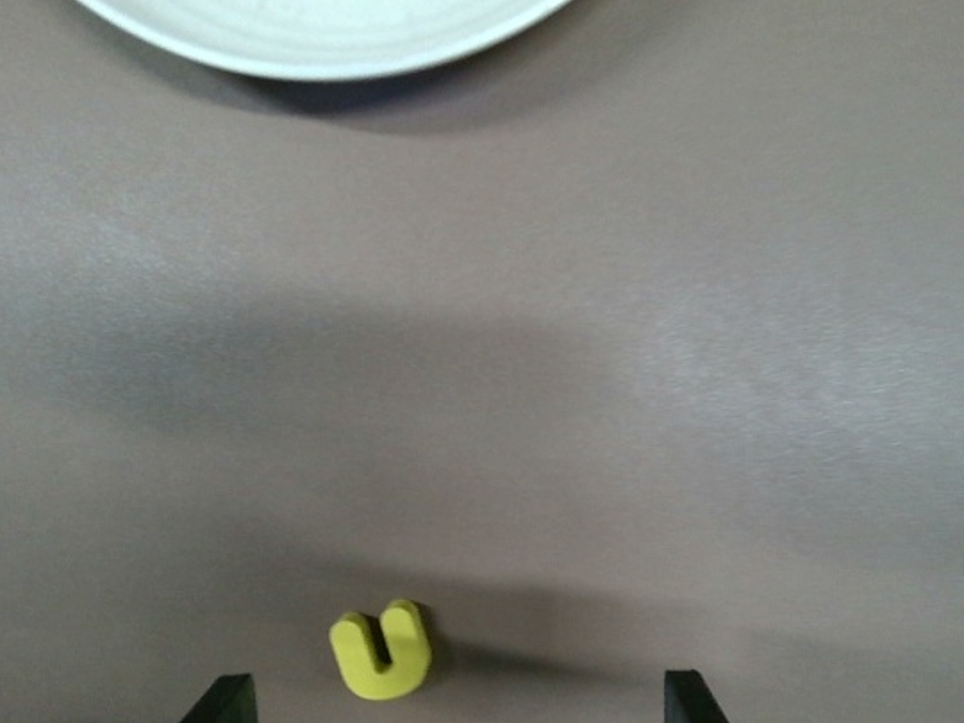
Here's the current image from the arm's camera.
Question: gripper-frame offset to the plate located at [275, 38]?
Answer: left: 0.046 m / up: 0.155 m / forward: 0.023 m

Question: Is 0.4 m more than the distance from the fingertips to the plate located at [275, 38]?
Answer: yes

